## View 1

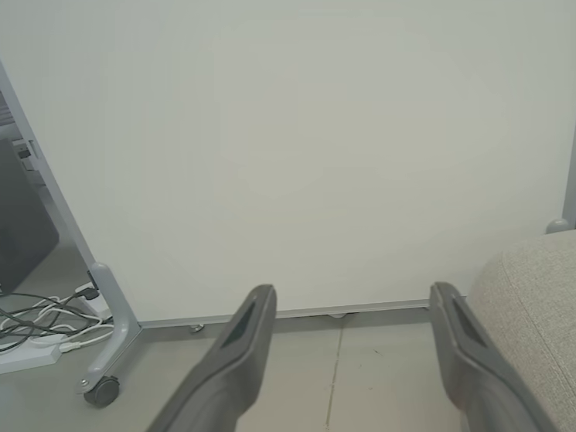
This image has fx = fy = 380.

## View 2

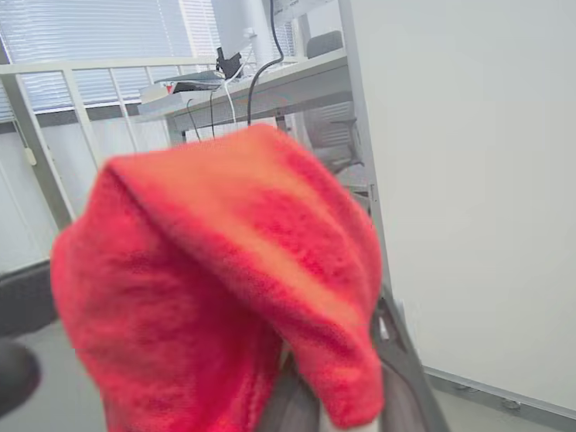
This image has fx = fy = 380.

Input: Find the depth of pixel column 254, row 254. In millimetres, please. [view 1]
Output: 802 mm.
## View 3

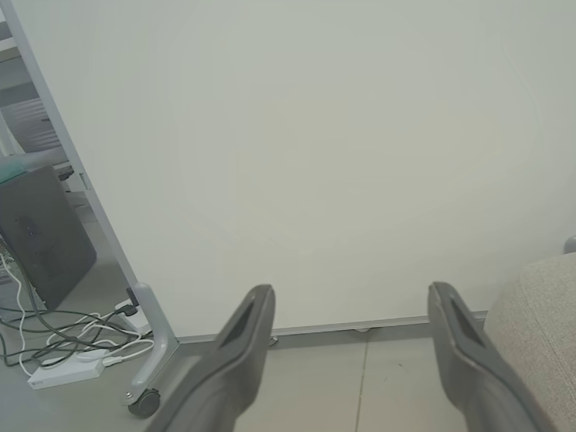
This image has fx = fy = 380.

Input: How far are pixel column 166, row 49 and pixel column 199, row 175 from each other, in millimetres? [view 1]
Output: 208 mm.
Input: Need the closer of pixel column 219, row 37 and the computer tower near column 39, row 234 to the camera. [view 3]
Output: Pixel column 219, row 37.
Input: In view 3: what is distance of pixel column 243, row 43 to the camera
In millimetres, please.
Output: 680 mm.
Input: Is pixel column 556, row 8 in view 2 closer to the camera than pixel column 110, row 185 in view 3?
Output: Yep.
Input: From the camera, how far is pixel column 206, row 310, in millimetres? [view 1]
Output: 884 mm.
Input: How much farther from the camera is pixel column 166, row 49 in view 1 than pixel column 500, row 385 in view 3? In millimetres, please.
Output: 607 mm.
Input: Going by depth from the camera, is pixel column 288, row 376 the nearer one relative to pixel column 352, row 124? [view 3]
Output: Nope.
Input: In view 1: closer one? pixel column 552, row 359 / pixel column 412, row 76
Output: Pixel column 552, row 359.
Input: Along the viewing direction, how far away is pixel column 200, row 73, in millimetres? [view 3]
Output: 714 mm.
